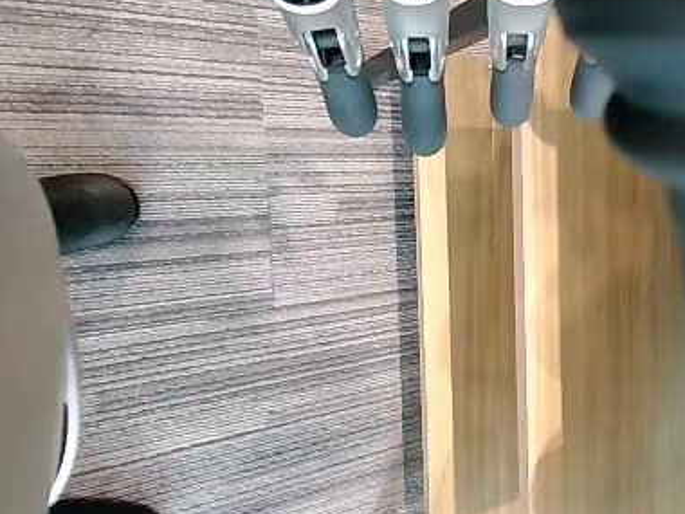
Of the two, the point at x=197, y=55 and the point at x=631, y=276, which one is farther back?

point at x=197, y=55

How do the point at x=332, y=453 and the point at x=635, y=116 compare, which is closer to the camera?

point at x=635, y=116

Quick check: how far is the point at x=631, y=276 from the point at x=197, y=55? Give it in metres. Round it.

0.43

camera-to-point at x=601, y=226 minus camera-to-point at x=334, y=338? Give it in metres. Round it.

-0.27

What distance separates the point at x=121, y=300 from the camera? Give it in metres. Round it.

0.54

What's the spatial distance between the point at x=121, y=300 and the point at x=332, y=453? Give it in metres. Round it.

0.28

